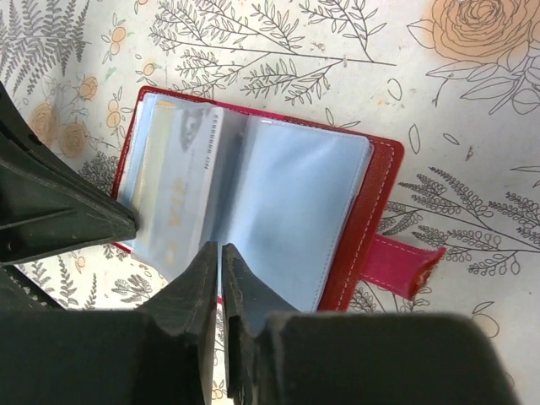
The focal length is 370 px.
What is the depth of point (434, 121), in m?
0.155
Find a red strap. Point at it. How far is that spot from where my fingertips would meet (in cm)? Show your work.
Where the fingertips would meet: pixel (219, 251), depth ≈ 14.9 cm
Red strap: pixel (400, 265), depth ≈ 15.1 cm
Forward = object depth - fingertip depth = 15.1 - 14.9 = 0.2 cm
Right of the fingertips ≈ 7.5 cm
Down from the fingertips ≈ 0.6 cm
Total distance = √(forward² + right² + down²) = √(0.2² + 7.5² + 0.6²) = 7.5 cm
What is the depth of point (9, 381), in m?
0.030
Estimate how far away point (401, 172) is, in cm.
16.0
